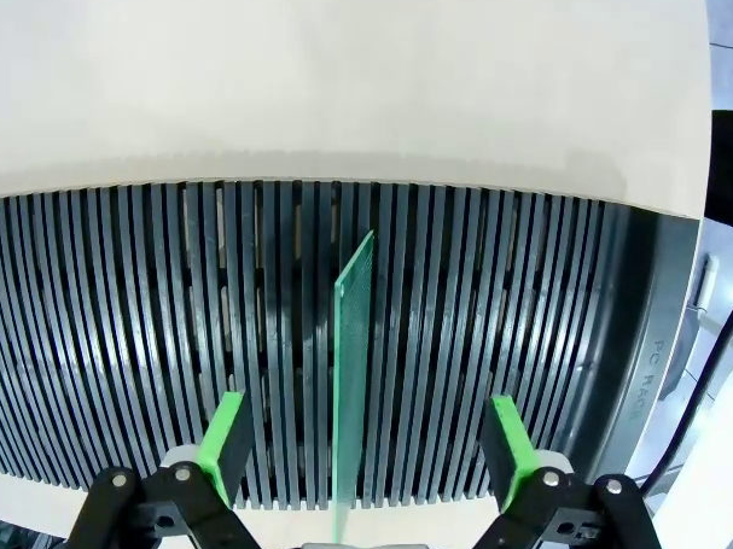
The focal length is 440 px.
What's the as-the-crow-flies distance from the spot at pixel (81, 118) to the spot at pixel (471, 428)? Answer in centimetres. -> 25.3 centimetres.
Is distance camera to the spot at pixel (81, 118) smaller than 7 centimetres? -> No.
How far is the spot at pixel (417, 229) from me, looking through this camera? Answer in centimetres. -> 18.1 centimetres.
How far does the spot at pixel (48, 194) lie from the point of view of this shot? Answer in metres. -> 0.156 metres.
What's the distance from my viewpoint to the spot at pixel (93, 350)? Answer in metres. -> 0.177 metres.
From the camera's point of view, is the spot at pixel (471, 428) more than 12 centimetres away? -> Yes.
